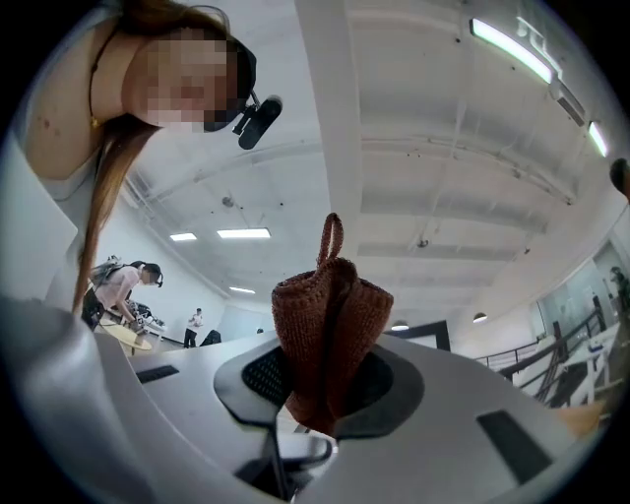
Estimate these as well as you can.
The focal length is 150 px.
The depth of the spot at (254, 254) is 4.87 meters.
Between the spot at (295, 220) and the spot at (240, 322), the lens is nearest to the spot at (295, 220).
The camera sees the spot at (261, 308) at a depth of 6.67 meters.
